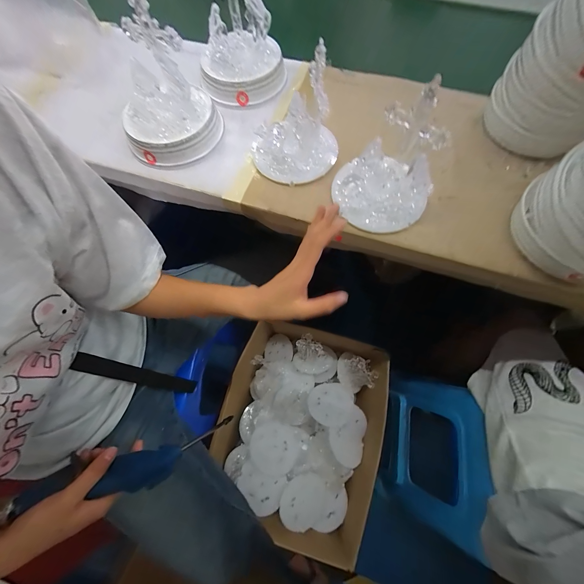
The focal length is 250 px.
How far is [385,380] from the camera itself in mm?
756

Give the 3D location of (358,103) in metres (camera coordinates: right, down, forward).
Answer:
(0.126, -0.355, 0.473)

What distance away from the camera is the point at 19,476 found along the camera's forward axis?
13.78 inches

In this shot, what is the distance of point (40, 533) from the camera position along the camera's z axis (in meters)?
0.240

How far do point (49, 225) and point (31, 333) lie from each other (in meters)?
0.096

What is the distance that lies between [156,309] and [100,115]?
449 mm

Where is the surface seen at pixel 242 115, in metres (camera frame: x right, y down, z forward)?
(-0.085, -0.303, 0.430)

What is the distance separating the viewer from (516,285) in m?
0.318

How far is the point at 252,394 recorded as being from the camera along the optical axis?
852 millimetres

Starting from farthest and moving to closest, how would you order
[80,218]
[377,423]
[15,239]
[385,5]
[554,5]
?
1. [377,423]
2. [385,5]
3. [554,5]
4. [80,218]
5. [15,239]

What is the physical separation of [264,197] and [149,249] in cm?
17.5

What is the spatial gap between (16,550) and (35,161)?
0.346 metres

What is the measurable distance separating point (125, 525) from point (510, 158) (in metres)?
0.871

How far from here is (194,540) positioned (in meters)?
0.449

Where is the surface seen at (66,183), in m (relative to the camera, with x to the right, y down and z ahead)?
(-0.197, -0.094, 0.218)

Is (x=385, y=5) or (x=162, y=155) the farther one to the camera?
(x=385, y=5)

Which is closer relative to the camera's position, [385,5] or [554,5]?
[554,5]

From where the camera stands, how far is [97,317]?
1.291 ft

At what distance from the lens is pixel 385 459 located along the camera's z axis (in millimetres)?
805

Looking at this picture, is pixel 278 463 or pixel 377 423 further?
pixel 377 423

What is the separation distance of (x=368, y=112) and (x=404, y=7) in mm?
346

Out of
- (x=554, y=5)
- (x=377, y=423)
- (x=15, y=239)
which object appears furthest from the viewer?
(x=377, y=423)

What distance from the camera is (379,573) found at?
31.04 inches
